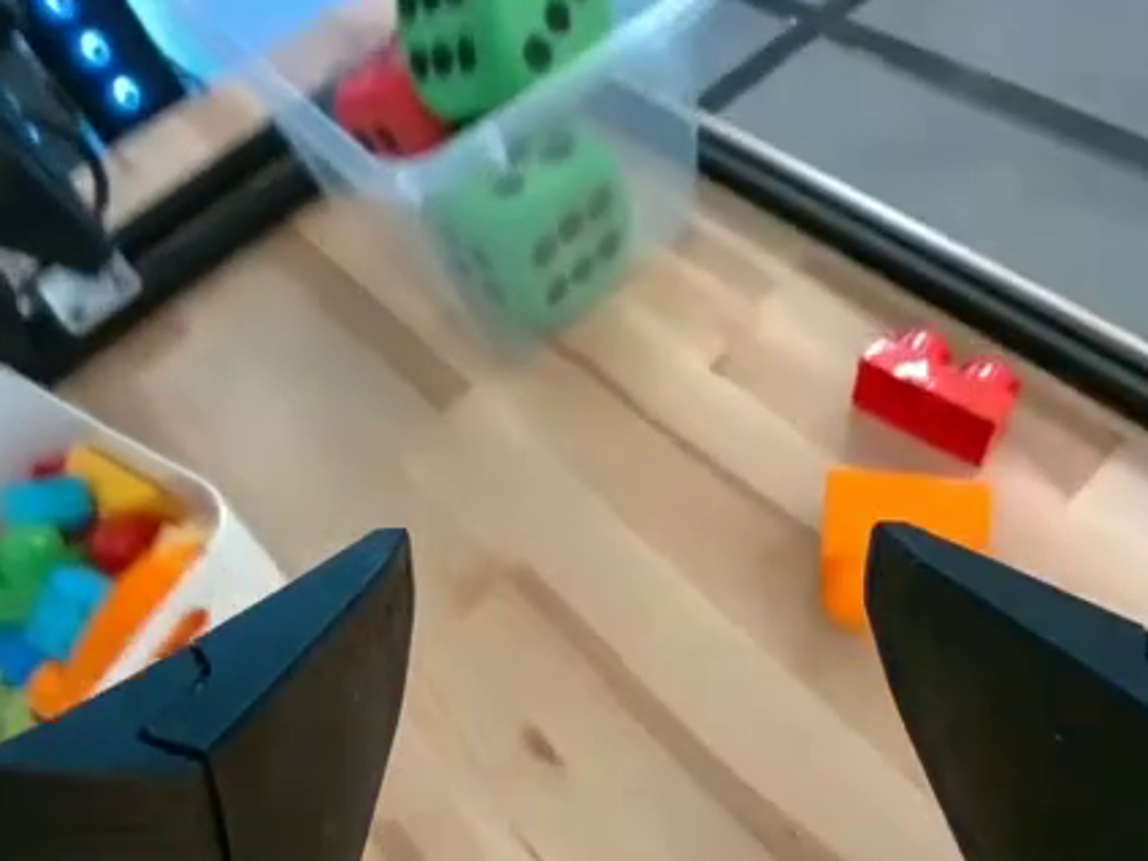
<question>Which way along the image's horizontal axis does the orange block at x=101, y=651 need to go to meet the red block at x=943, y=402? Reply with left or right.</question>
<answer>right</answer>
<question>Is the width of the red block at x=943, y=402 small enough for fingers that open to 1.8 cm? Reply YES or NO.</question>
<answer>NO</answer>
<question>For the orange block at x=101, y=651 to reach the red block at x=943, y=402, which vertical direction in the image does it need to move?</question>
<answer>up</answer>
